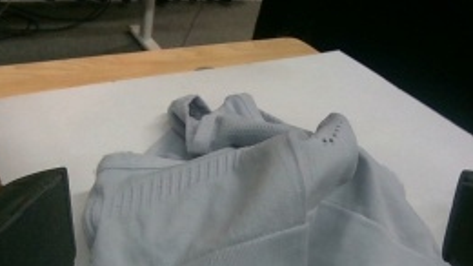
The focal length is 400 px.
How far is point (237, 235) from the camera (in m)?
0.220
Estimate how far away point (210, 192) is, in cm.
25.1
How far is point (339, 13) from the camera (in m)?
1.471
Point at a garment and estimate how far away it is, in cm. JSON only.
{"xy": [255, 226], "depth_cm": 22.1}
